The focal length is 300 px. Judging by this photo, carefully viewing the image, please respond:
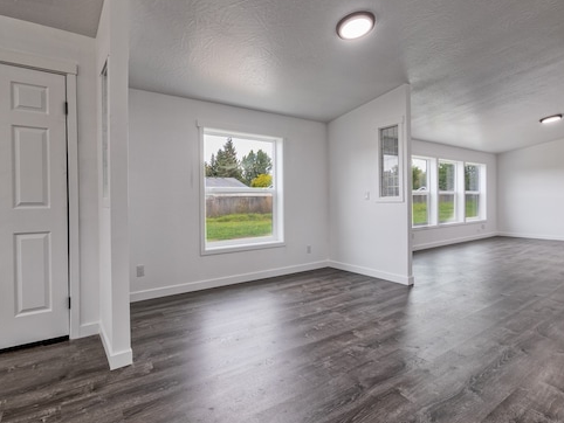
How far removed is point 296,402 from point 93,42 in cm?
297

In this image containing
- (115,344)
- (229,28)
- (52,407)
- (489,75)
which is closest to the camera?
(52,407)

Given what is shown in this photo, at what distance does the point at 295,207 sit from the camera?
4.43 meters

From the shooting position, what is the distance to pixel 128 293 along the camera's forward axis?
78.1 inches

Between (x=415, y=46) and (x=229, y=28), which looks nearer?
(x=229, y=28)

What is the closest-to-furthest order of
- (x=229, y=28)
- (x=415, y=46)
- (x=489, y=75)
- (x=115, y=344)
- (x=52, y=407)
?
(x=52, y=407)
(x=115, y=344)
(x=229, y=28)
(x=415, y=46)
(x=489, y=75)

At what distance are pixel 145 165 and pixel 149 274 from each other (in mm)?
1188

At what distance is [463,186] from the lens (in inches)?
302

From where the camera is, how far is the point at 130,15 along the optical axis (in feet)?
7.11

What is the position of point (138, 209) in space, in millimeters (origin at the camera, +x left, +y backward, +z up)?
(1543, -3209, 23)

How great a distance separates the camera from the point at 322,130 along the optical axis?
4.72 metres

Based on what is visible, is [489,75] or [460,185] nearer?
[489,75]

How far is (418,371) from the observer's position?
1.93 m

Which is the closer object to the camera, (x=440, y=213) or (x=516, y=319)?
(x=516, y=319)

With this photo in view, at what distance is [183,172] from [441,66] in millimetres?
3084

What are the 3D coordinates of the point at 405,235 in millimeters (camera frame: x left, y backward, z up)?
(-1504, -3735, -288)

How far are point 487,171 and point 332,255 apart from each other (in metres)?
6.11

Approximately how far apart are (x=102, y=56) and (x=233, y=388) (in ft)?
7.90

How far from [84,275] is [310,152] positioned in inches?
130

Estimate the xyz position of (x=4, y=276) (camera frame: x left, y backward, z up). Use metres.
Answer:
(1.98, -2.12, -0.46)

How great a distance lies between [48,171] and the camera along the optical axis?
2.24 m

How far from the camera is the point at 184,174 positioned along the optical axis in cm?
348

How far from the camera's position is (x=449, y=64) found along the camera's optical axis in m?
3.25
